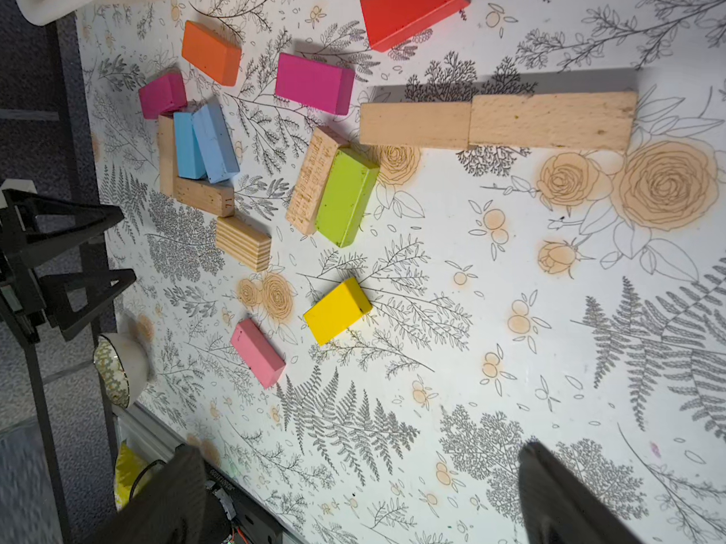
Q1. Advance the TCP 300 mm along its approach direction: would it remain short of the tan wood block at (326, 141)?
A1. no

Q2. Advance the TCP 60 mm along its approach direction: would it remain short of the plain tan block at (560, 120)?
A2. yes

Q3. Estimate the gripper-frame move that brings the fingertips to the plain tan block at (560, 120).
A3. right by 97 mm; up by 55 mm; forward by 132 mm

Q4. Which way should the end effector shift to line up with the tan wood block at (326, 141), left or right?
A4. left

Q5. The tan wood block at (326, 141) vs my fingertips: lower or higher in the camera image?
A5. higher

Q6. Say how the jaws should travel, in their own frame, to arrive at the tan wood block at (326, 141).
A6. left by 24 mm; up by 27 mm; forward by 213 mm

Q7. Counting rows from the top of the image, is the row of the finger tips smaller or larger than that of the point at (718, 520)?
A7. smaller

